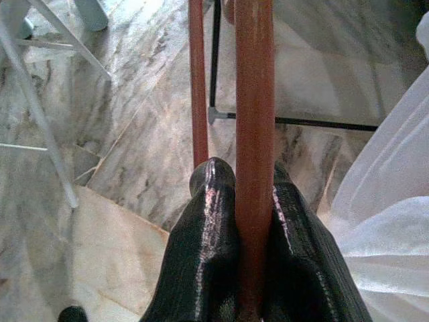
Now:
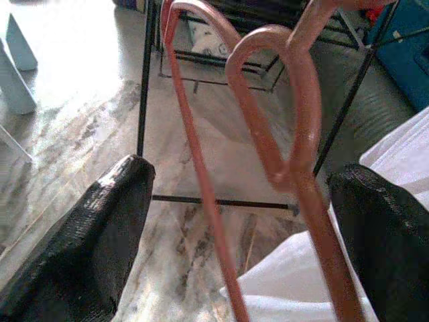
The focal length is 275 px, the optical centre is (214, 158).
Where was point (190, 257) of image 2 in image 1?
hidden
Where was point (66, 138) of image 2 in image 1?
[139, 54]
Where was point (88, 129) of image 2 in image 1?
[160, 44]
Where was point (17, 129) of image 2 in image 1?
[95, 46]
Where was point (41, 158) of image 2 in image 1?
[118, 76]
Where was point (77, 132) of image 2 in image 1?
[149, 47]
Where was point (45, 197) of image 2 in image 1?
[127, 114]
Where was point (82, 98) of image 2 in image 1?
[151, 8]
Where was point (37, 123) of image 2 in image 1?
[112, 39]
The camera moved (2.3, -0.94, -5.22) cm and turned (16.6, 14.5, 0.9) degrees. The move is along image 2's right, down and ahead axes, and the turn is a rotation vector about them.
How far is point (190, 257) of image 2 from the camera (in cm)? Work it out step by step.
In image 1: hidden, so can't triangulate
Depth ≈ 79.2 cm
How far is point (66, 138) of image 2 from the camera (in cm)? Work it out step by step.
In image 1: (139, 54)
Lens distortion: small
Without the rotation = (139, 54) rotated by (-16.6, -14.5, -0.9) degrees = (64, 134)
Parallax in y = 134 − 138 = -4 px, too small to triangulate
Depth ≈ 93.0 cm
